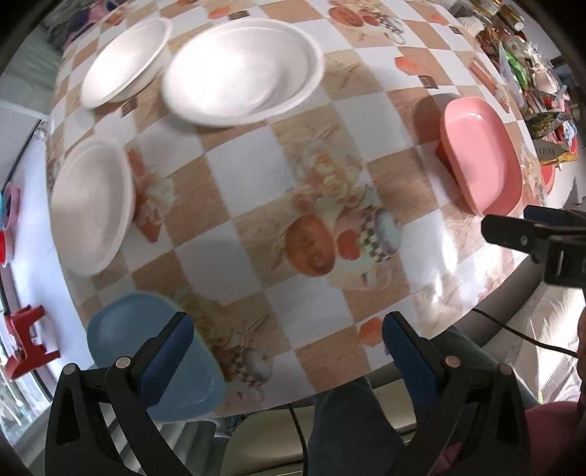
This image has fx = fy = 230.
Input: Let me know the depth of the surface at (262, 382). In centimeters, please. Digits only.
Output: 19.1
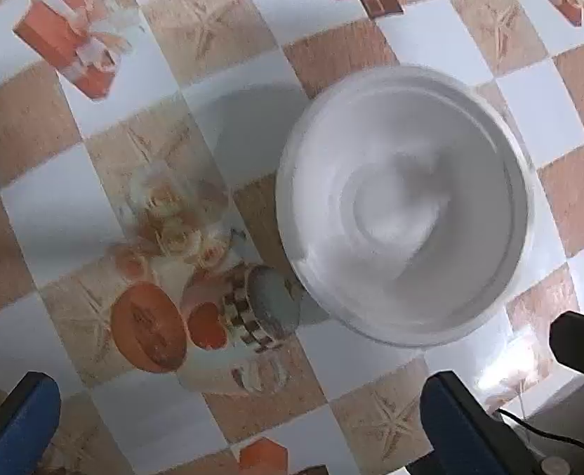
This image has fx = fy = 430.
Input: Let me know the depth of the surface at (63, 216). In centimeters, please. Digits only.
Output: 21.0
